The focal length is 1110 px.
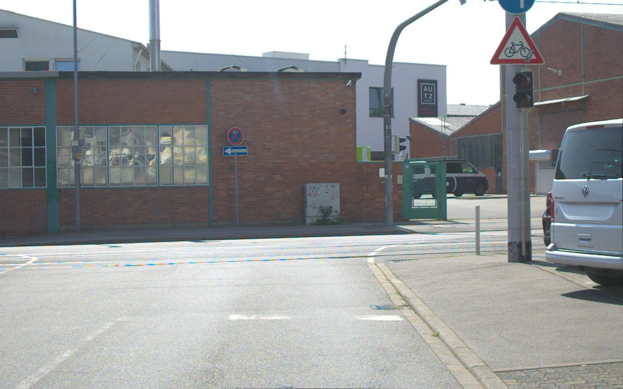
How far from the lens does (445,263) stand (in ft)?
62.0

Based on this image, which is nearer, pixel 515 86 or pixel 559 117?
pixel 559 117

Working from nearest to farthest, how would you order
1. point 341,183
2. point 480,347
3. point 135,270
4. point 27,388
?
point 27,388
point 480,347
point 135,270
point 341,183

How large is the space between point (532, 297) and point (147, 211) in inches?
962

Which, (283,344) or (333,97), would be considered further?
(333,97)

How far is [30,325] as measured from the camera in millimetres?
11785

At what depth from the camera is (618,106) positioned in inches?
1977

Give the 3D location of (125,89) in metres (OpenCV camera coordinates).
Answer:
(-5.95, -3.23, 35.97)

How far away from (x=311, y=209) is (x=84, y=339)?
26884mm

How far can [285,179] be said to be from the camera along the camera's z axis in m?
37.1

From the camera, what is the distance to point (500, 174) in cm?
6114

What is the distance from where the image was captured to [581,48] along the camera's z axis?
2090 inches

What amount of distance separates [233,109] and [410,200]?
6.80 m

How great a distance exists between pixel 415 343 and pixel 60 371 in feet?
10.9

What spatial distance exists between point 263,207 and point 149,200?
378cm

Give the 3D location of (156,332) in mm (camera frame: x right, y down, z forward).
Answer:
(-1517, 1394, 11020)

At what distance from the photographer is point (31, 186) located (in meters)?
35.5

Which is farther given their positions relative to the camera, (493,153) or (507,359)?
(493,153)

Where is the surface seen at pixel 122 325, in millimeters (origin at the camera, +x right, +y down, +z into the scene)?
(-1952, 1402, 11588)

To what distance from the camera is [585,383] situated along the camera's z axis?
7942 millimetres

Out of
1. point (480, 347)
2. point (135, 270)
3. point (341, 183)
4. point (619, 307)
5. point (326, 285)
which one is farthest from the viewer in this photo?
point (341, 183)

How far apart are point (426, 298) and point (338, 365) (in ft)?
15.5

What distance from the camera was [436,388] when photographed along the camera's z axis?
8.03m
